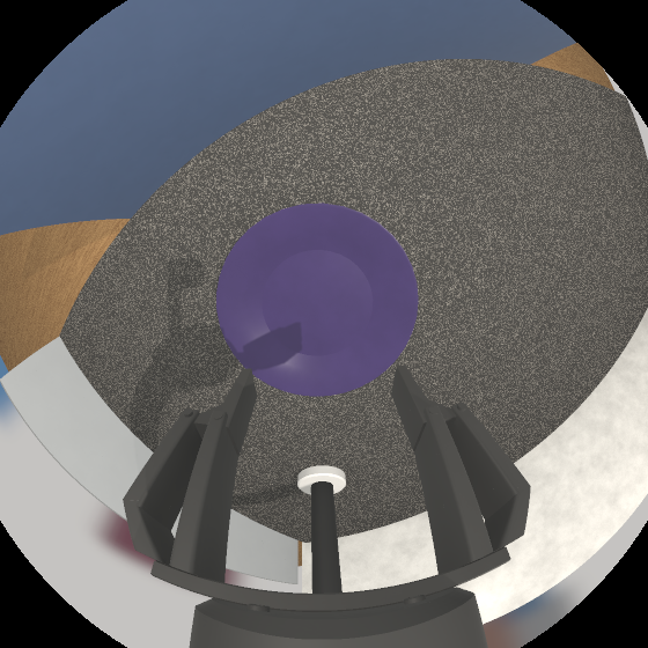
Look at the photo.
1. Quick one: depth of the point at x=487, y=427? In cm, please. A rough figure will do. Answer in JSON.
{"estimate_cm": 36}
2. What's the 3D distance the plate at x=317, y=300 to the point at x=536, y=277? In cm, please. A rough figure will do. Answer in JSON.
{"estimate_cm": 33}
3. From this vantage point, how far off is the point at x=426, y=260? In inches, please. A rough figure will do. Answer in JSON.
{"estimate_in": 9}
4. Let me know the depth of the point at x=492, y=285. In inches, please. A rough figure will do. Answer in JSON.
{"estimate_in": 10}
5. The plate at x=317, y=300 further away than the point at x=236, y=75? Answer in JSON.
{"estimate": false}
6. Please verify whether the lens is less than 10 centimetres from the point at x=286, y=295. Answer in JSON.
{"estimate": false}
